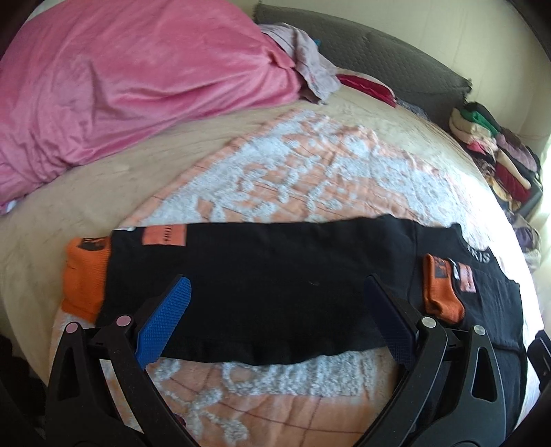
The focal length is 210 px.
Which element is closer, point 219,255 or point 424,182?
point 219,255

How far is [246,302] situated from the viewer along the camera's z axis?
6.04 inches

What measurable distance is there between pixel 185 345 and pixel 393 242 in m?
0.222

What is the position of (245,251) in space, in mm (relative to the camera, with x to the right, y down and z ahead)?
(-27, 28, 188)

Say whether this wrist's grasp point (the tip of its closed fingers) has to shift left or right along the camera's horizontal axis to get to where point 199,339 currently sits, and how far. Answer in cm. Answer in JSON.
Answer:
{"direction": "left", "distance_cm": 5.2}

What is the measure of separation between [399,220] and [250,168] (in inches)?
8.37

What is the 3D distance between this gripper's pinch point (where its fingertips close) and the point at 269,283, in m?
0.042

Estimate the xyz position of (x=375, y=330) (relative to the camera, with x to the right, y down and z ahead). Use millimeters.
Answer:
(81, 90, 141)

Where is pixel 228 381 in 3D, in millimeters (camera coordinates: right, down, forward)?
(-32, 111, 111)

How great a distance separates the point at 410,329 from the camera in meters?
0.060

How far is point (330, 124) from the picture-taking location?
0.469 meters

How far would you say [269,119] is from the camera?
0.437m

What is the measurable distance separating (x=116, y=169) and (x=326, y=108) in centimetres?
61.4

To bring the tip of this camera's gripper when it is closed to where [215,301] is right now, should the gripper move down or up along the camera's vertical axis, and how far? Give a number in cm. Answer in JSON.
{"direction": "down", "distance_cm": 2.8}

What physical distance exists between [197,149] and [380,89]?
4.552ft

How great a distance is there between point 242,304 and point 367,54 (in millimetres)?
2041

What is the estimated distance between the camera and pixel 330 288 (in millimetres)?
173

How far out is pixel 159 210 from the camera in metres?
0.206

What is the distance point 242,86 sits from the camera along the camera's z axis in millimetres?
395

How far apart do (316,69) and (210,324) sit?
2.946 feet

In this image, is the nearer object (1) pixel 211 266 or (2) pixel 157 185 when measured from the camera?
(1) pixel 211 266

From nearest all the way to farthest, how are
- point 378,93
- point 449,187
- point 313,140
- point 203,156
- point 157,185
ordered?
point 157,185
point 203,156
point 313,140
point 449,187
point 378,93

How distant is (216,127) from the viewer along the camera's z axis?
373mm

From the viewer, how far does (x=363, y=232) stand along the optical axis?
214 millimetres

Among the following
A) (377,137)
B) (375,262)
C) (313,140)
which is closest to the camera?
(375,262)

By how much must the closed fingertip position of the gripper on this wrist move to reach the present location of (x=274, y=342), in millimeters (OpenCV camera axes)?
(0, 54, 4)

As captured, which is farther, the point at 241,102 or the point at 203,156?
the point at 241,102
